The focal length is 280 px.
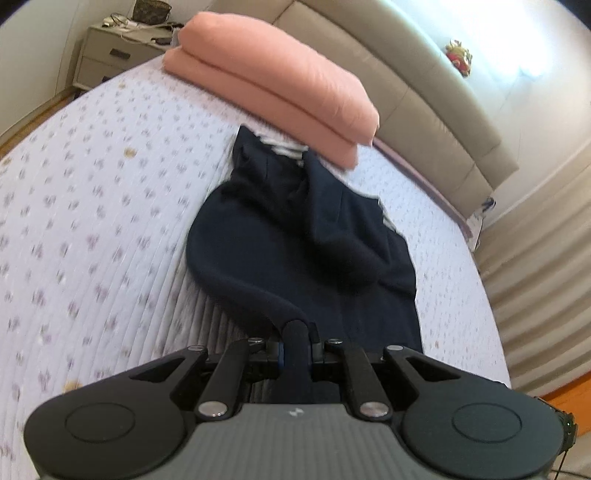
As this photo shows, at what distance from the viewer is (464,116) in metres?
1.109

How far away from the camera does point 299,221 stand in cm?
45.0

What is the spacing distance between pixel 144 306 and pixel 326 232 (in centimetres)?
28.3

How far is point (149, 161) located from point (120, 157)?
0.156ft

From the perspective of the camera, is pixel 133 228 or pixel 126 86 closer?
pixel 133 228

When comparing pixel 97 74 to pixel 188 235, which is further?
pixel 97 74

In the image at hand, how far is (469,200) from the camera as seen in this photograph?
4.941ft

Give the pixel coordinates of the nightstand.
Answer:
(111, 55)

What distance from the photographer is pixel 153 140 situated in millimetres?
377

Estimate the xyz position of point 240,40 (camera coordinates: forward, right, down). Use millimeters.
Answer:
(453, -120, -505)

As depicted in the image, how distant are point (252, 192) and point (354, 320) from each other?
10.59 inches

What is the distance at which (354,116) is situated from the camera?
24.94 inches

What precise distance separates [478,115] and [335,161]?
1083 millimetres

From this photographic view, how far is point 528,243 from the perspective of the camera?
150.3 cm

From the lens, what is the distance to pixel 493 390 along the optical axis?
0.194 feet

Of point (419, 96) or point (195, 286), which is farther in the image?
point (419, 96)

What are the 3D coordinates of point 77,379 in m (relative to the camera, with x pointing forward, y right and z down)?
(0.184, -0.204, 0.105)

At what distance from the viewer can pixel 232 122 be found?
542 mm
